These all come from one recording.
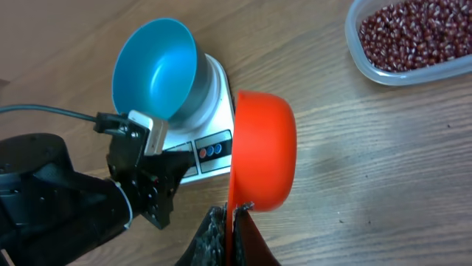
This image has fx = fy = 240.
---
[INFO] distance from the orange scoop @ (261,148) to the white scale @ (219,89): 29.0 cm
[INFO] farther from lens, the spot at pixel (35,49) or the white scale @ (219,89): the spot at pixel (35,49)
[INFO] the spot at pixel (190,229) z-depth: 39.5 cm
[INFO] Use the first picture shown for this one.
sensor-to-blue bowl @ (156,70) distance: 41.9 cm
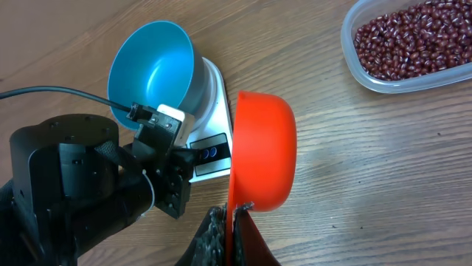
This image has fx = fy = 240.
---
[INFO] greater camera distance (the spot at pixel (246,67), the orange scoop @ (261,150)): the spot at pixel (246,67)
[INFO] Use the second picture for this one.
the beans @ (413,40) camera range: 25.9 cm
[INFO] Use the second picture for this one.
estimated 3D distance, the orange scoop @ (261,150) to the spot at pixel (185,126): 18.9 cm
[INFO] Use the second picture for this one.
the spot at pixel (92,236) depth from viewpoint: 20.6 cm
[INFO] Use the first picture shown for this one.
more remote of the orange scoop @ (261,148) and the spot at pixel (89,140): the spot at pixel (89,140)
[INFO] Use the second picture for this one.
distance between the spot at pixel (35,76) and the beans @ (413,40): 89.8 cm
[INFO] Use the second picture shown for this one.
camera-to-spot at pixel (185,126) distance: 27.7 cm
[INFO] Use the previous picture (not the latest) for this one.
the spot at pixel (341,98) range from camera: 32.3 cm
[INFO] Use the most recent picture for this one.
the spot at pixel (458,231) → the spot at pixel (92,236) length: 36.4 cm
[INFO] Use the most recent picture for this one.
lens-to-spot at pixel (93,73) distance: 57.5 cm
